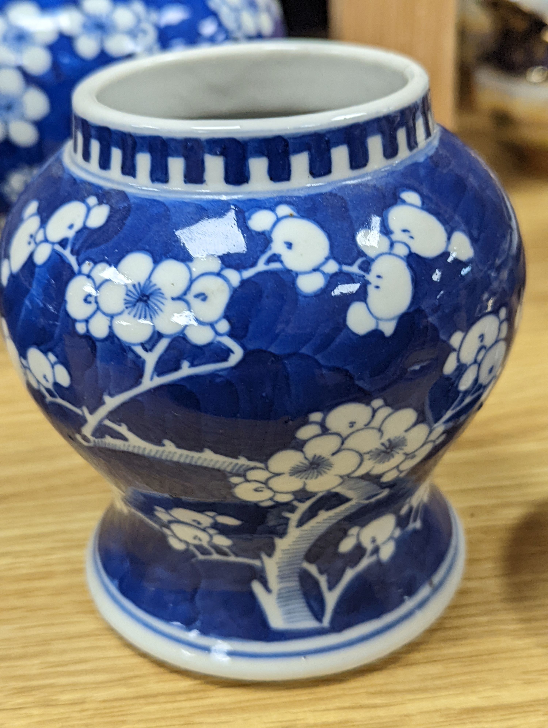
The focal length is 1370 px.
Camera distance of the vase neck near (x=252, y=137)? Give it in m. Approx. 0.262 meters
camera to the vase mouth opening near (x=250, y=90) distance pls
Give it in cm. Approx. 33.0 centimeters
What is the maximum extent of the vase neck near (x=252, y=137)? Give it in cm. Approx. 7.2 centimeters
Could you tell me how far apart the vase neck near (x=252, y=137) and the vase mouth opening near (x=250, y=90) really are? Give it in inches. Approx. 2.8 inches
